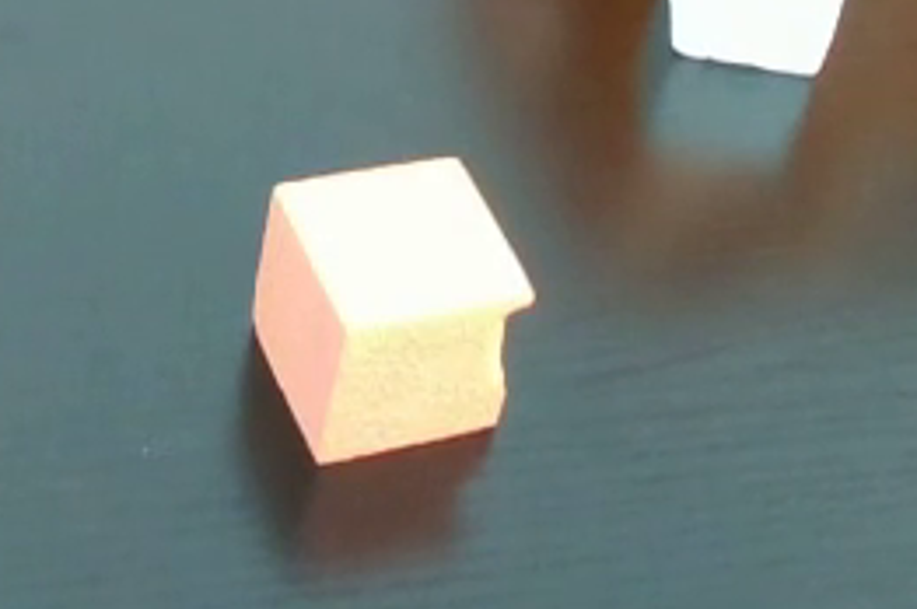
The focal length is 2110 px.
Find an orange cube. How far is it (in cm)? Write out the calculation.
Position in the image: (390, 288)
Opposite edges: (364, 173), (422, 443)
Size in the image = √((422 − 364)² + (443 − 173)²) = 276 px
Actual size ≈ 5.2 cm
Depth = focal length × actual size / size in the image = 2110 × 5.2 / 276 = 39.8 cm
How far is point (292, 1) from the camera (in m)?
0.491
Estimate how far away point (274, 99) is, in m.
0.463
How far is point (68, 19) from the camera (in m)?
0.469
